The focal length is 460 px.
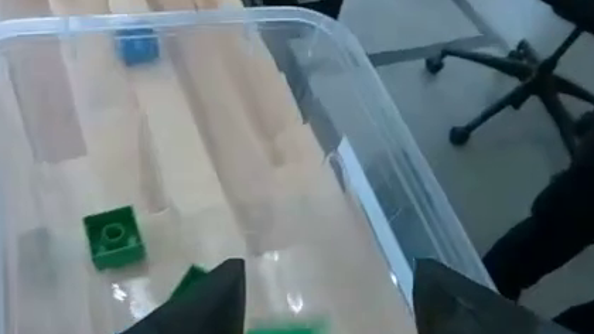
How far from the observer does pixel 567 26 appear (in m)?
2.343

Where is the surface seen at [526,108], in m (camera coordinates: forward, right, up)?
(1.877, 0.928, 0.234)

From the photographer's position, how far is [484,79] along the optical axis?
1.933 m

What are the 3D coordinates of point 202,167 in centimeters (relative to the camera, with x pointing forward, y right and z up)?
(36.3, -7.4, -0.1)

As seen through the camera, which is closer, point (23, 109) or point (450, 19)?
point (23, 109)

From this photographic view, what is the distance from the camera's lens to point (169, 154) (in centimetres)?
36.3

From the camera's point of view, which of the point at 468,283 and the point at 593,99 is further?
the point at 593,99

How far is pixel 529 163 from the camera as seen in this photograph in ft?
5.548

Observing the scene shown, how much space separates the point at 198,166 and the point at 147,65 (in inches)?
4.71

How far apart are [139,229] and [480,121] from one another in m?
1.568

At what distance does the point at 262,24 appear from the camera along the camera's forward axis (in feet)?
0.844

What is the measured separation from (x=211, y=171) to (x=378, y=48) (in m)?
1.727

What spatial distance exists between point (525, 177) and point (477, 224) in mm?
325

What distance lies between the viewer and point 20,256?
293mm

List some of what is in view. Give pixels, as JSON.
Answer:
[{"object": "bin", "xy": [330, 47]}]

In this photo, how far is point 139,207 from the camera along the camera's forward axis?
331 millimetres

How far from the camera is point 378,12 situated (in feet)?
6.981

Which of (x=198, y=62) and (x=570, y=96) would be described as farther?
(x=570, y=96)
